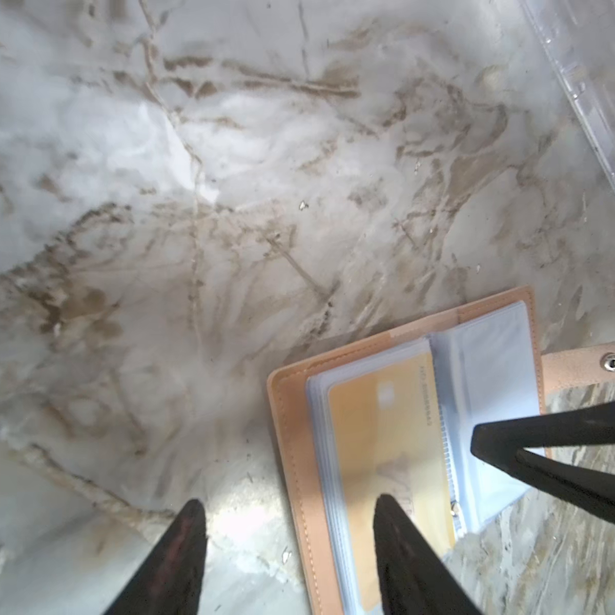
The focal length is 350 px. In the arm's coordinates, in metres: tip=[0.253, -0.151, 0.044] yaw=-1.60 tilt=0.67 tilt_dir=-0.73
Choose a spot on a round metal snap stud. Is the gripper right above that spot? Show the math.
Round metal snap stud: at (612, 363)
Going straight down, the gripper lands at: (250, 473)
Error right in the image ≈ 0.204 m
Error up in the image ≈ 0.031 m
Image right, in the arm's axes = (cos(yaw), sin(yaw)) = (cos(-1.60), sin(-1.60)) = (-0.029, -1.000)
Image up, in the arm's axes = (-sin(yaw), cos(yaw)) = (1.000, -0.029)
Move = error right × image right + error up × image up = 0.204 × (-0.029, -1.000) + 0.031 × (1.000, -0.029) = (0.025, -0.205) m
Target = tip + move = (0.253, -0.151) + (0.025, -0.205) = (0.278, -0.356) m
Distance to move = √(0.025² + (-0.205)²) = 0.207 m
Lined up (within 0.02 m)? 0.207 ≥ 0.02, so no
